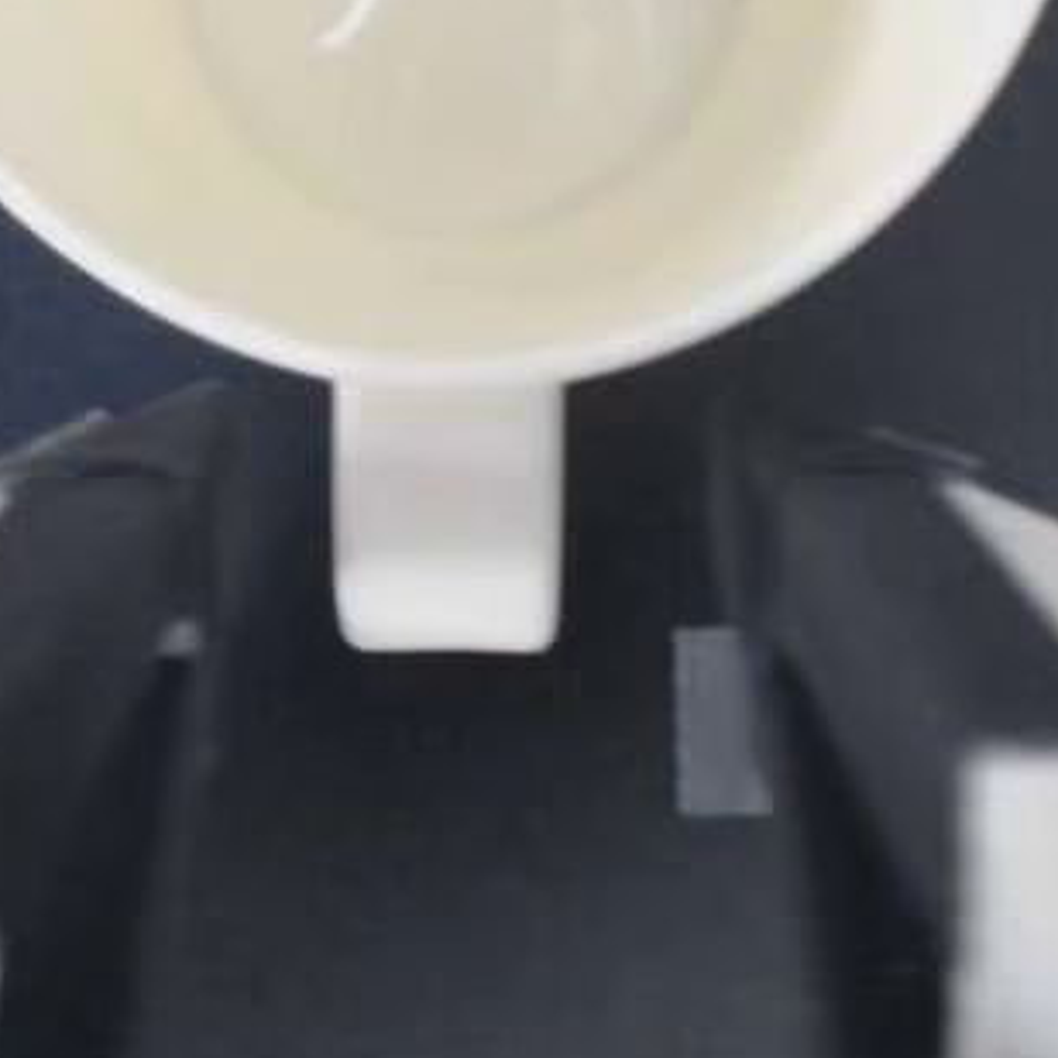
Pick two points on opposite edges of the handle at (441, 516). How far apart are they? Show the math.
True size ≈ 1.6 cm
Endpoints: (331, 516), (561, 516)
Apparent size = 561 - 331 = 230 px
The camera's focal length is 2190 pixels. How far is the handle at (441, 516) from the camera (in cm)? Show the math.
Distance = focal length · true size / apparent size = 2190 · 1.6 / 230 = 15.2 cm
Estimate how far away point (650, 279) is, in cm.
15.3
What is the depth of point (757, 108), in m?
0.20
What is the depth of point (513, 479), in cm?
15.0
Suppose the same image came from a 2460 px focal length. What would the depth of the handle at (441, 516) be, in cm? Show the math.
Distance = focal length · true size / apparent size = 2460 · 1.6 / 230 = 17.1 cm
